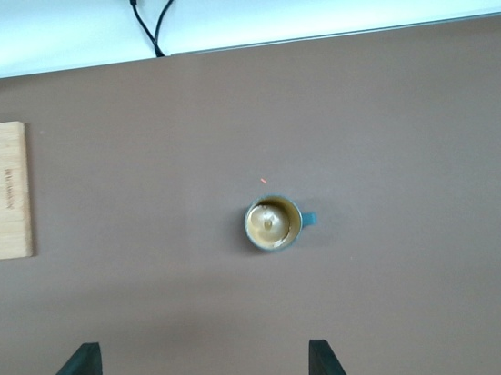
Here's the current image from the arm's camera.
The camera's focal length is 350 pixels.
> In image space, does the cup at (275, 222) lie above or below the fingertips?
above
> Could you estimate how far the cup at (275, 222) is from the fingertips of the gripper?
about 443 mm
